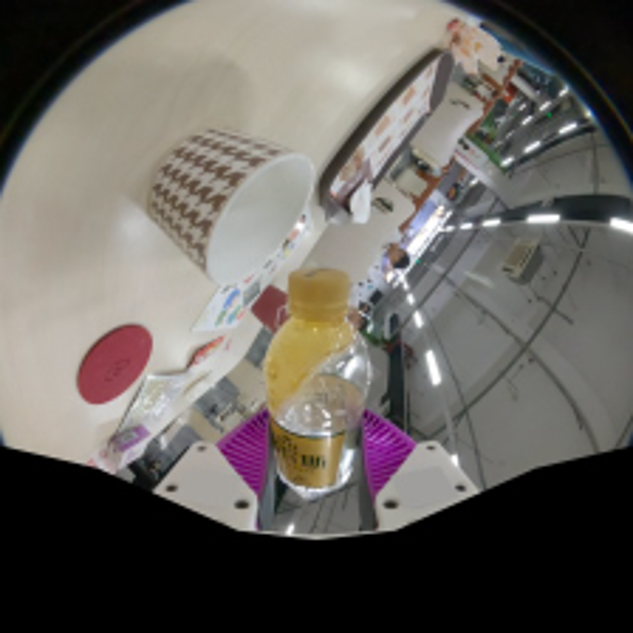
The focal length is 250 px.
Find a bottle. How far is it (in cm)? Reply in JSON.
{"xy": [317, 371], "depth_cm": 9.3}
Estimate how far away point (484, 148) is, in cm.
407.3
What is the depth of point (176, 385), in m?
0.301
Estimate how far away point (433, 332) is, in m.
5.712
